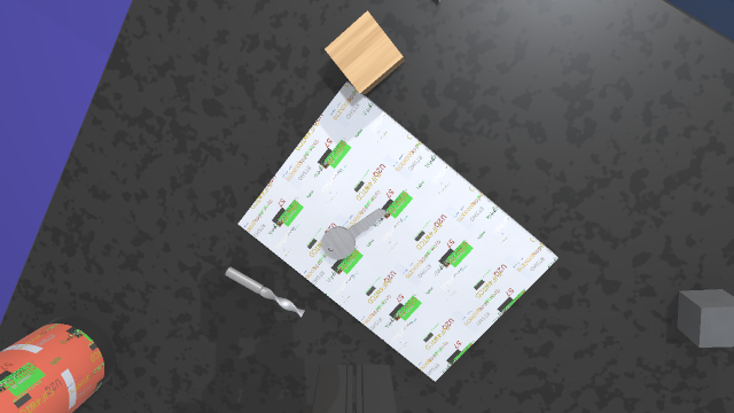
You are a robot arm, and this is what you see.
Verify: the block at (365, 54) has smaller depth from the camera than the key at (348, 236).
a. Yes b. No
a

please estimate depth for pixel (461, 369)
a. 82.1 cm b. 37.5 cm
b

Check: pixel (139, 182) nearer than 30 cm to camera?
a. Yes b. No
b

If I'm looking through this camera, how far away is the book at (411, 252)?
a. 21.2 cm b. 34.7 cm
b

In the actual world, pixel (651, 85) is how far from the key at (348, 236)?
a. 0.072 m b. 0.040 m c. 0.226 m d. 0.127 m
c

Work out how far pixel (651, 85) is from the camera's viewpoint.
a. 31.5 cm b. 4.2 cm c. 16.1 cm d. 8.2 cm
a

